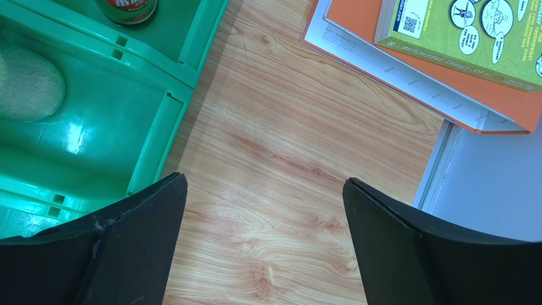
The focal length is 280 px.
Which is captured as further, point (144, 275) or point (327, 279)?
point (327, 279)

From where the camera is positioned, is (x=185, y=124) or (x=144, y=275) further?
(x=185, y=124)

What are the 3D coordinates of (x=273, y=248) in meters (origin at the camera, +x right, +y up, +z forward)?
(0.003, -0.112, 0.325)

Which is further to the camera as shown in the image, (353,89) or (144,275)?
(353,89)

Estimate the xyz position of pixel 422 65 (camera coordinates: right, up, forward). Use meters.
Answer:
(0.155, 0.089, 0.285)

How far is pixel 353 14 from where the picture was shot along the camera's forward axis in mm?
264

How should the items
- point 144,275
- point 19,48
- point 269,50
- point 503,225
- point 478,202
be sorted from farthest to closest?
point 478,202, point 503,225, point 269,50, point 19,48, point 144,275

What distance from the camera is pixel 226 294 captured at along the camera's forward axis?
1.031ft

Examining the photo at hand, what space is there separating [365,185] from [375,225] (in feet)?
0.08

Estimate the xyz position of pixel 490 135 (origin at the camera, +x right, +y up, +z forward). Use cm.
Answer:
(30.3, 2.3, 38.6)

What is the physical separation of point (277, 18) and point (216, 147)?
15.7cm

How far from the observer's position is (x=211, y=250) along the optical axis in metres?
0.31

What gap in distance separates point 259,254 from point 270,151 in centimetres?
11.9

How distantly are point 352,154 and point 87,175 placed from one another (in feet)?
0.93

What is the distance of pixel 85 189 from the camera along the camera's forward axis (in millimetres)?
217

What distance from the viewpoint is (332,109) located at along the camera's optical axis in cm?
33.2

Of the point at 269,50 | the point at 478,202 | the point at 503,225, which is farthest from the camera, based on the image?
the point at 478,202

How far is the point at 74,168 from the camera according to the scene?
259 mm

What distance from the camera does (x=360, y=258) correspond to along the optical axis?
0.12 m

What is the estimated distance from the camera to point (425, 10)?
0.25m

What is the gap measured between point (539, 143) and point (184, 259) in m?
0.42

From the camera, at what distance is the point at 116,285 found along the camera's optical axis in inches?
3.19

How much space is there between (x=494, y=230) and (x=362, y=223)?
32.8 cm
